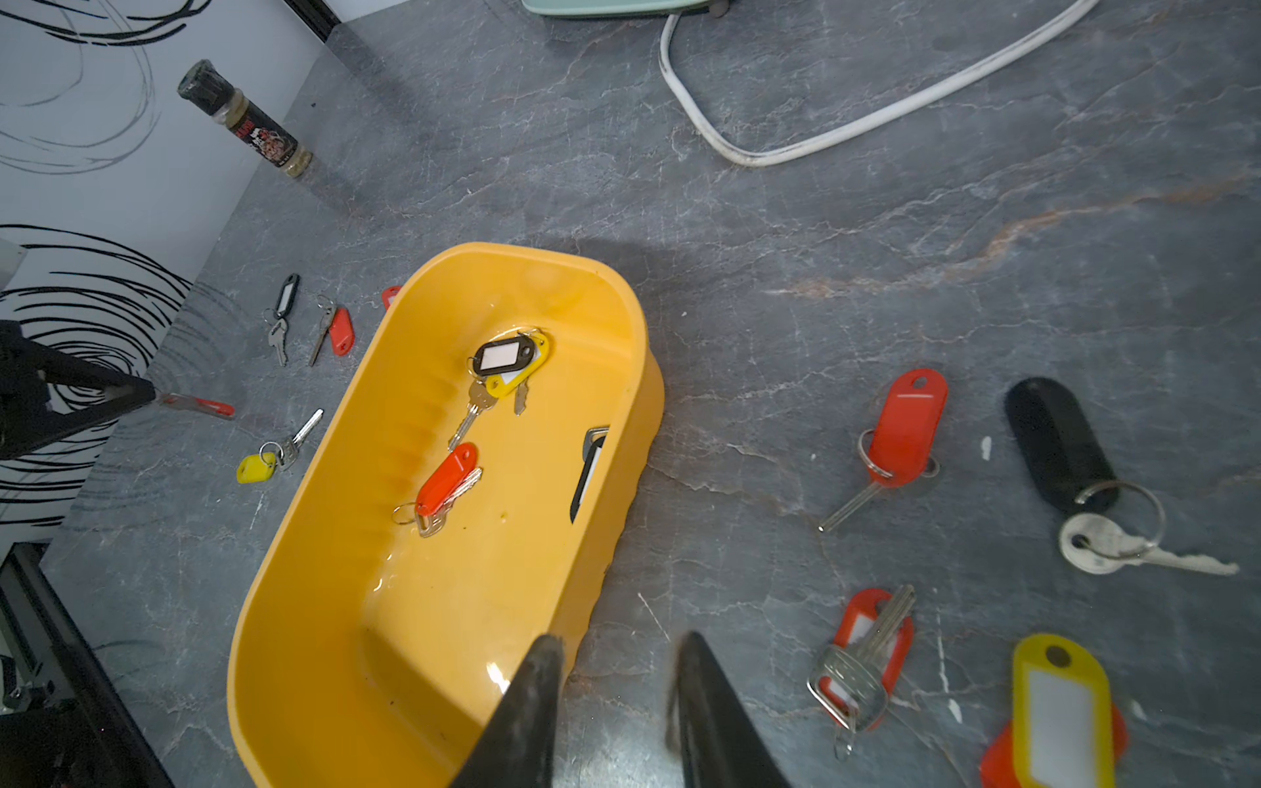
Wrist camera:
Sweeping your gaze up the frame from its lower edge, which would you notice first, the red tag at (904, 436) or the yellow tag at (1061, 699)?
A: the yellow tag B: the red tag
A
If pixels are streamed from the bottom row upward, does the yellow tag at (1061, 699) arrive before the black-tagged key at (1066, 461)?
A: no B: yes
B
